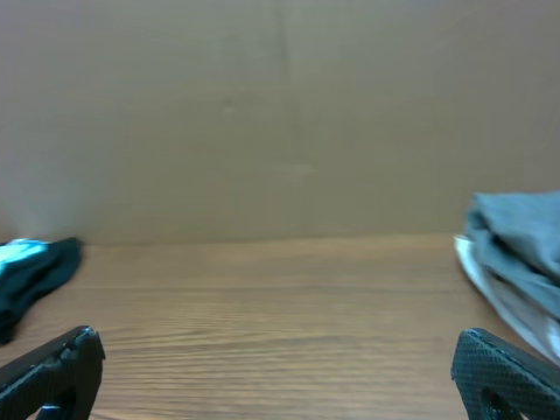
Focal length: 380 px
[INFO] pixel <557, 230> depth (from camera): 35.7 cm
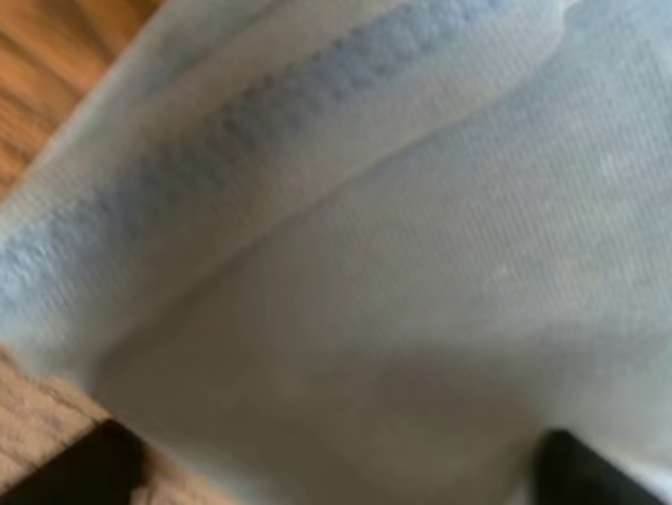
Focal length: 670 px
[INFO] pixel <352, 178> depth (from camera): 8.7 cm
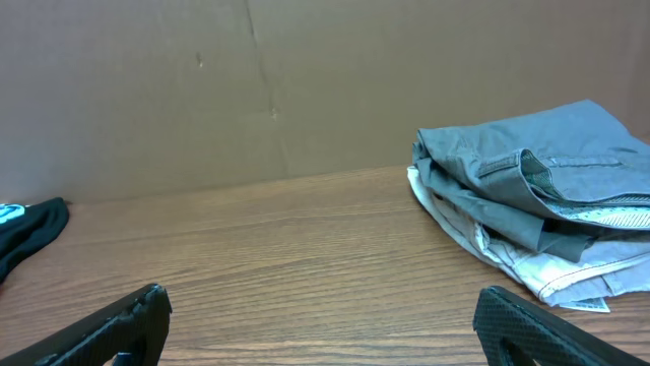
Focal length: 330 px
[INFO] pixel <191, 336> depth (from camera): 33.0 cm
